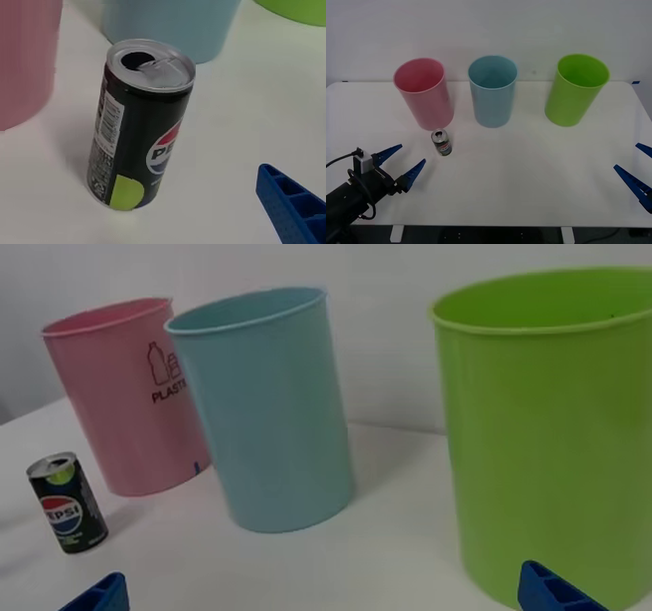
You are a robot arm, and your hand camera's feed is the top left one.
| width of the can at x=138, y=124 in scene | 49 mm. |
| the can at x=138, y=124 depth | 215 mm. |
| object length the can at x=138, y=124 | 114 mm. |
